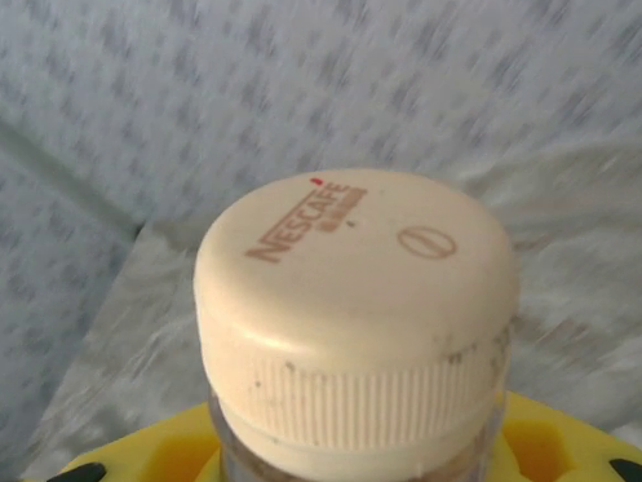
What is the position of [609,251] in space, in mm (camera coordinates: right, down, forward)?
(264, 10, 447)

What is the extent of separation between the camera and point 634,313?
40.7cm

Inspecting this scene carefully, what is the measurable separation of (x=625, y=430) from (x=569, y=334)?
0.088 meters

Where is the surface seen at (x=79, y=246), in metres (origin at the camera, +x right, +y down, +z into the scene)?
(-0.416, 0.008, 0.891)

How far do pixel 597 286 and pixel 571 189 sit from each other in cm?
11.6

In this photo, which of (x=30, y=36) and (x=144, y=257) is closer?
(x=30, y=36)

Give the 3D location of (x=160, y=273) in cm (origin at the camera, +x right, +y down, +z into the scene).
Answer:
(-24.9, 5.0, 80.5)

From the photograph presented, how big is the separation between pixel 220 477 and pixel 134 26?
608 millimetres

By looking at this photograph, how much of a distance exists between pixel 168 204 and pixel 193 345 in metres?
0.302

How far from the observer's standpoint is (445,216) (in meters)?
0.062

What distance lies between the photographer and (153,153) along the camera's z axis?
0.765 m

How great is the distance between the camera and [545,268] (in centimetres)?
47.2

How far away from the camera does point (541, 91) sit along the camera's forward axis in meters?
0.509

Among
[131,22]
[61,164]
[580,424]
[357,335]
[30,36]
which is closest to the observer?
[357,335]

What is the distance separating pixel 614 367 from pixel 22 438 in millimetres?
808

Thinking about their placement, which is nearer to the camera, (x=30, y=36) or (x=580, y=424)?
(x=580, y=424)

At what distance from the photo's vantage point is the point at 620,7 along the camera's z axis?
1.373 feet

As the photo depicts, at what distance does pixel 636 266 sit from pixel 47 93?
748 millimetres

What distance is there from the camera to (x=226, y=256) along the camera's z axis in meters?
0.056

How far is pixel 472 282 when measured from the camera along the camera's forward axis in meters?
0.052

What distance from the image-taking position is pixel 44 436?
28.28 inches

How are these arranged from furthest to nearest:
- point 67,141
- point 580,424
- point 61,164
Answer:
point 61,164
point 67,141
point 580,424

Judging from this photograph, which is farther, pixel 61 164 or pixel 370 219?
pixel 61 164
